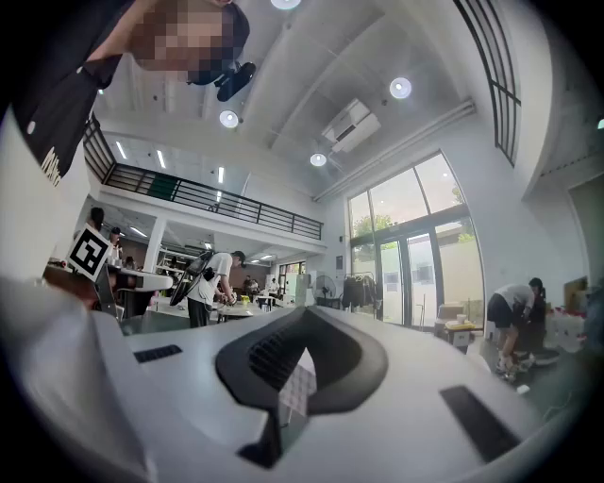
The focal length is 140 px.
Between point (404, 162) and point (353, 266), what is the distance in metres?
3.553

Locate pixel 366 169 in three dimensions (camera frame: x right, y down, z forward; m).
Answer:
(1.934, -2.193, 4.047)

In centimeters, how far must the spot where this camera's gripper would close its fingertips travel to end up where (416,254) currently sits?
396.4

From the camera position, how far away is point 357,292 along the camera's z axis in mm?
3616

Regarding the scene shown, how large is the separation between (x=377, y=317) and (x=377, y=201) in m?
3.498

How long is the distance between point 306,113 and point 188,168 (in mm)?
5685

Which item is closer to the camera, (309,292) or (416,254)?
(416,254)

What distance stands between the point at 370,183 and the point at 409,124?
2.271 metres

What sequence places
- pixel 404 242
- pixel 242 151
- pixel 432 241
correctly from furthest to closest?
pixel 242 151, pixel 404 242, pixel 432 241

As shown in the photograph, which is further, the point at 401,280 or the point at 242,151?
the point at 242,151

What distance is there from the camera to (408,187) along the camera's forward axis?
3378 mm

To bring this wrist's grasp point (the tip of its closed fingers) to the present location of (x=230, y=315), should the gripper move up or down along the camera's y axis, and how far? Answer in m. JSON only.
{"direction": "down", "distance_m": 0.963}

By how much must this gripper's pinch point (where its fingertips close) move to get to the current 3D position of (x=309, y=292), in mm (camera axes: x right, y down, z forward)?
(136, 1949, 4912)

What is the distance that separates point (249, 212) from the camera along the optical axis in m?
4.532

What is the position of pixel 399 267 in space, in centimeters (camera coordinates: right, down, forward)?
(244.6, 75.6, 326.9)

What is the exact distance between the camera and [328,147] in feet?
15.298

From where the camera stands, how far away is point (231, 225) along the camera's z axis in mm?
3744

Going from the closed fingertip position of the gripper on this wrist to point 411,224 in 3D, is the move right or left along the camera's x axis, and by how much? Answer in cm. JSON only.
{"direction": "right", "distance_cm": 271.0}

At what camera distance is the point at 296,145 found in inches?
186.15

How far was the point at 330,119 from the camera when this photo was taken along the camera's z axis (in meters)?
3.671

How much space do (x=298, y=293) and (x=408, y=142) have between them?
6.283 meters

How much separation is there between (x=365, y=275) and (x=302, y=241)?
2.364 meters

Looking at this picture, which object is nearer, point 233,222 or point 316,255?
point 233,222

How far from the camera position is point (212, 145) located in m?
4.033

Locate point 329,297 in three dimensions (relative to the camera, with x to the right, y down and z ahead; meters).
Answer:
(0.804, 1.965, 4.473)

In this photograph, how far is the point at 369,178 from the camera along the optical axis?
13.649ft

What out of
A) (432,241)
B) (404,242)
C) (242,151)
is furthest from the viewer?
(242,151)
